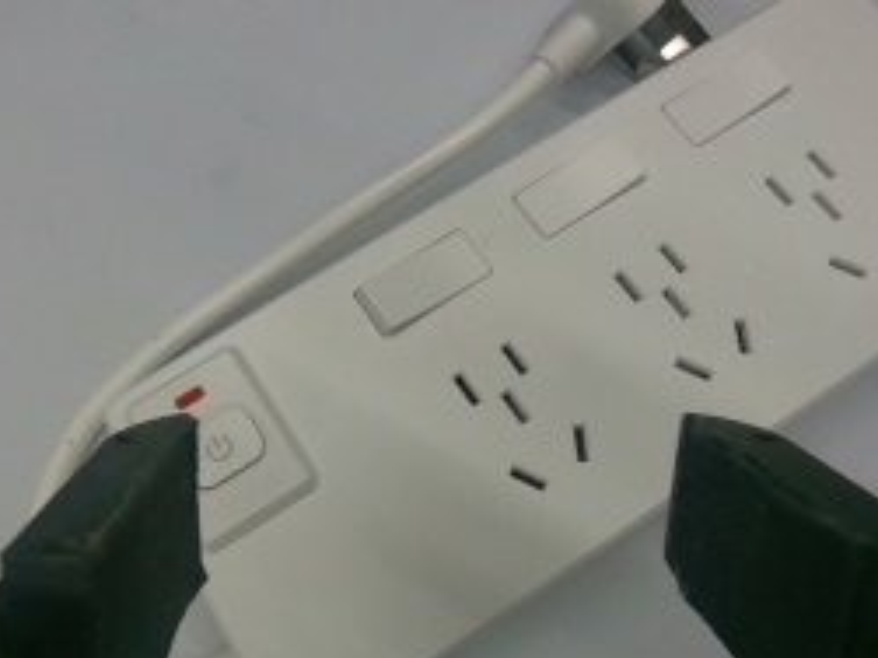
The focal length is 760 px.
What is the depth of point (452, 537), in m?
0.16
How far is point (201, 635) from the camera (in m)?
0.18
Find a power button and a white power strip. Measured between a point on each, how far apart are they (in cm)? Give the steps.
Power button: pixel (229, 442), depth ≈ 16.2 cm
White power strip: pixel (767, 215), depth ≈ 17.2 cm
Difference across the image ≈ 13.1 cm
Depth difference = 17.2 − 16.2 = 1.0 cm
Distance = √(difference across the image² + depth difference²) = √(13.1² + 1.0²) = 13.1 cm
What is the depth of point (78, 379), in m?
0.20
